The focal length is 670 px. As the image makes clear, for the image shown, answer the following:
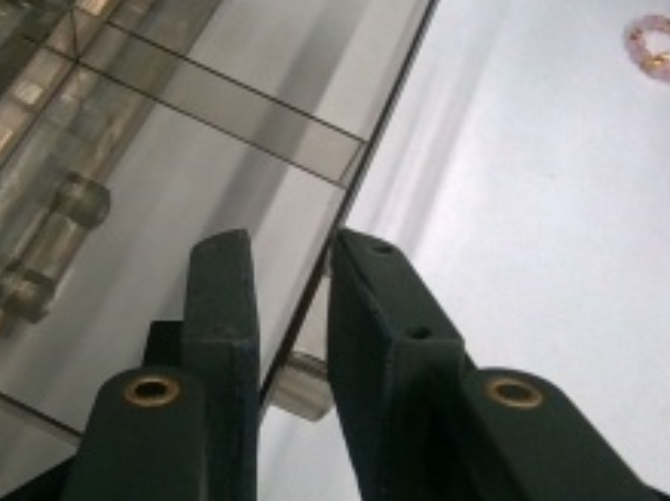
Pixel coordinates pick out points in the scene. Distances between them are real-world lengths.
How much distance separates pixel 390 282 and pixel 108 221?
0.104m

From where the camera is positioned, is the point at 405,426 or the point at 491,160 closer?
the point at 405,426

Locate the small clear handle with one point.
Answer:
[298, 392]

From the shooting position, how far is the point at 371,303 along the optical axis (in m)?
0.084

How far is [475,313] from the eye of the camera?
0.602ft

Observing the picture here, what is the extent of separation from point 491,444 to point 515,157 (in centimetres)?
15.5

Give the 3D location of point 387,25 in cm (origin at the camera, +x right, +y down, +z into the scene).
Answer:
(1.6, -7.3, 21.8)

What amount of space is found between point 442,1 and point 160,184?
116 millimetres

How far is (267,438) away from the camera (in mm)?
158

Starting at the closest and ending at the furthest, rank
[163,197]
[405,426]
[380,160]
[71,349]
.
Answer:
[405,426], [71,349], [163,197], [380,160]

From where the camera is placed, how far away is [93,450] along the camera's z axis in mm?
59

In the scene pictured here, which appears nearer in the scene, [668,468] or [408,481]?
[408,481]

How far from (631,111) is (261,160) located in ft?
0.395

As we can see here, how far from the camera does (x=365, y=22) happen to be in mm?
217

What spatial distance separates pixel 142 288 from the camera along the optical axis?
16.4 centimetres

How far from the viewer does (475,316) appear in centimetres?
18.3

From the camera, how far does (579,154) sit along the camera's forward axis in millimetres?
213

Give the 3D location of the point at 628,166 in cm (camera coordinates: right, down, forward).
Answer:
(8.7, -2.5, 21.5)
